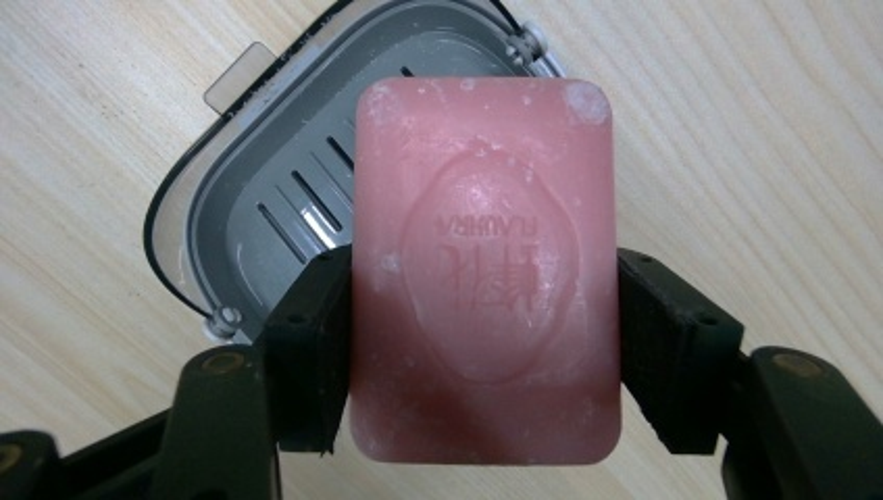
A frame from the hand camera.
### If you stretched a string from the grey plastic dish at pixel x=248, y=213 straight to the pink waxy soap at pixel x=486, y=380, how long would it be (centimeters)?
approximately 10.5 cm

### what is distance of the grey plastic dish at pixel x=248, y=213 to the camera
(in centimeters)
approximately 15.1 cm

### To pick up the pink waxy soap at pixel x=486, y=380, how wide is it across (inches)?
approximately 1.9 in

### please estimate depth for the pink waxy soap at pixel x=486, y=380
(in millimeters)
approximately 84 mm

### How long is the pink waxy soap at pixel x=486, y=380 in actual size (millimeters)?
approximately 72 mm

